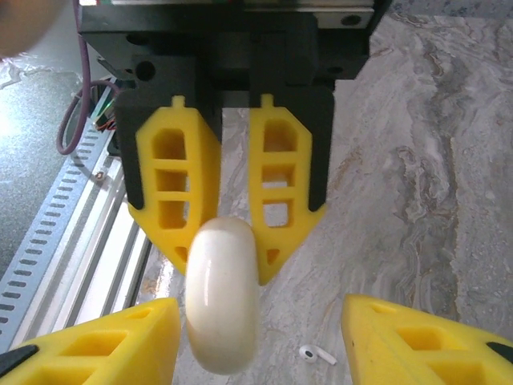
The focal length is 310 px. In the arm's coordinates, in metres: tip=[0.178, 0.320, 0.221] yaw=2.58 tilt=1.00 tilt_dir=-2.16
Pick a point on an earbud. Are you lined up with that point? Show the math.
Earbud: pixel (317, 354)
Where the gripper would land if lowered vertically: (261, 311)
Gap right in the image ≈ 0.055 m
Gap up in the image ≈ 0.004 m
Image right, in the arm's axes = (cos(yaw), sin(yaw)) = (cos(2.58), sin(2.58)) = (-0.846, 0.533)
Image up, in the arm's axes = (-sin(yaw), cos(yaw)) = (-0.533, -0.846)
Move = gap right × image right + gap up × image up = 0.055 × (-0.846, 0.533) + 0.004 × (-0.533, -0.846) = (-0.049, 0.026) m
New position = tip + move = (0.178, 0.320) + (-0.049, 0.026) = (0.129, 0.346) m
Distance to move = √((-0.049)² + 0.026²) = 0.055 m
Lined up (within 0.02 m)? 0.055 ≥ 0.02, so no
